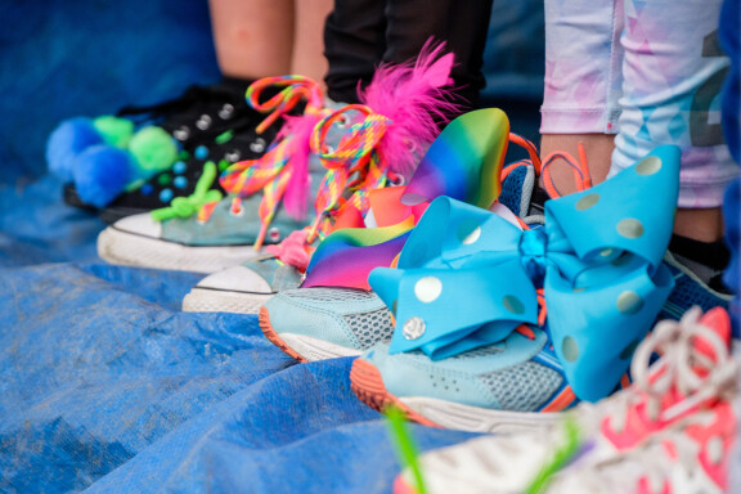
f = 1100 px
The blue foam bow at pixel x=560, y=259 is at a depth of 653 mm.
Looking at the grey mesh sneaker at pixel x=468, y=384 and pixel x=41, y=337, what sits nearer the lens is the grey mesh sneaker at pixel x=468, y=384.
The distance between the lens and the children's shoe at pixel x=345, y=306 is 725 mm.
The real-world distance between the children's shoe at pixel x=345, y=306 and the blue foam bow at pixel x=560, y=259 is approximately 152 mm.
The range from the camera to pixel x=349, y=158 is 882 mm.
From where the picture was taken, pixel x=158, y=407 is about 722 mm away.
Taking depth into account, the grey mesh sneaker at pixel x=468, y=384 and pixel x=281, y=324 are 155 mm apart.
